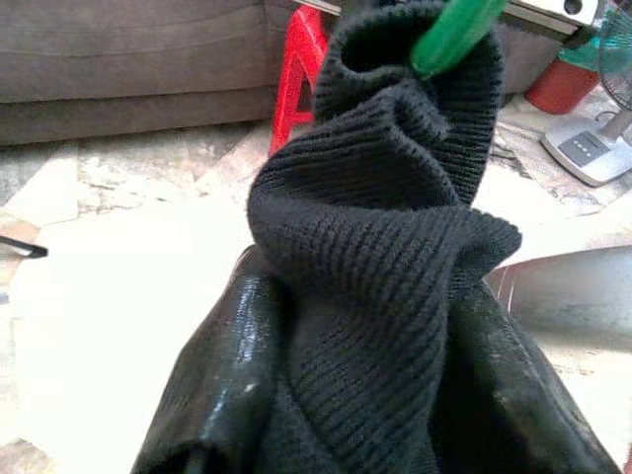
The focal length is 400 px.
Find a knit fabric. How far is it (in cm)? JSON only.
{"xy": [362, 219], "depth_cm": 6.0}
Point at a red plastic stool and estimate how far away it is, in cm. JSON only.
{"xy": [306, 39], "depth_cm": 75.6}
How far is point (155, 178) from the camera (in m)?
1.008
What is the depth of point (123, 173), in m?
1.002
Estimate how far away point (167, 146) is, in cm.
107.1
